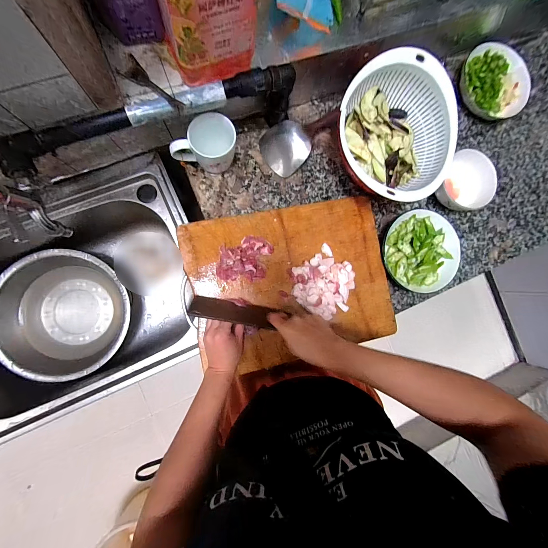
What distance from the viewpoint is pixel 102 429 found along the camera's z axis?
1326 millimetres

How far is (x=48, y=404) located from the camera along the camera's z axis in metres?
0.473

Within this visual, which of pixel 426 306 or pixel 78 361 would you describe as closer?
pixel 78 361

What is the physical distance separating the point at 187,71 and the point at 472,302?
6.081 feet

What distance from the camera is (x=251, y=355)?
19.34 inches

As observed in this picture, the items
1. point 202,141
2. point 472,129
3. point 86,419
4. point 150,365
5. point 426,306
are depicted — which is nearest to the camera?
point 202,141

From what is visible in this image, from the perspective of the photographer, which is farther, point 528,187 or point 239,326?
point 528,187

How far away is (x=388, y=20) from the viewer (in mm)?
444

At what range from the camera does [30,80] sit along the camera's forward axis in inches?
11.62

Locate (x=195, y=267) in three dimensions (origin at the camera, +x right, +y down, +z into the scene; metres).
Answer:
(-0.145, -0.012, 0.484)

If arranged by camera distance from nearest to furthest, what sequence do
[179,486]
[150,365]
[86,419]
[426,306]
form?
[179,486] → [150,365] → [86,419] → [426,306]

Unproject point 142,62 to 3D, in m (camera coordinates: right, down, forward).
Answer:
(-0.191, -0.308, 0.380)

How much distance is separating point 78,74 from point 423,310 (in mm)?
2159

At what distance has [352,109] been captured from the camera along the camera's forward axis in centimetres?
51.0

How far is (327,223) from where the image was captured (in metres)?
0.527

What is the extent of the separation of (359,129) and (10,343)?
2.800ft

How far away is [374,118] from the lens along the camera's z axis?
0.502 m

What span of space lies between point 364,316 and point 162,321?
0.486 m

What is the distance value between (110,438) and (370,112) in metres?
1.753

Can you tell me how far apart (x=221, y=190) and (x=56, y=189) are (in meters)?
0.293

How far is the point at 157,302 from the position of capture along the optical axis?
2.191 feet

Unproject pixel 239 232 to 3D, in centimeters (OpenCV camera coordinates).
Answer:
(-6.5, -7.9, 49.7)

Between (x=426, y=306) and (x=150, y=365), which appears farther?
(x=426, y=306)
